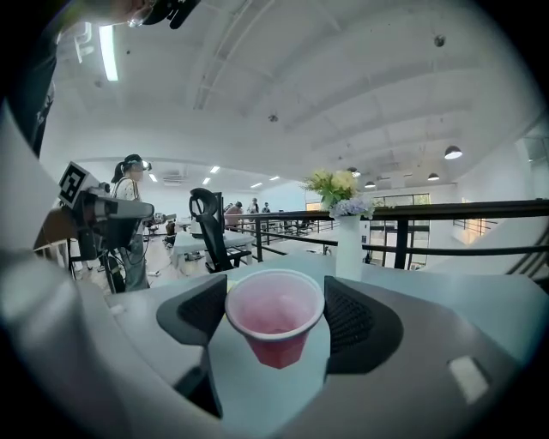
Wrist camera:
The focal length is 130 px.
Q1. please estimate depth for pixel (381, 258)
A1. 5173 mm.

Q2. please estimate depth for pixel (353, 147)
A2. 3966 mm.

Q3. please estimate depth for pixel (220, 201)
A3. 1246 mm.

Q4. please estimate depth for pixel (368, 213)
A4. 359 mm.

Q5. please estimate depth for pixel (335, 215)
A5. 413 mm.

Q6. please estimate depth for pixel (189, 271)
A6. 2155 mm.

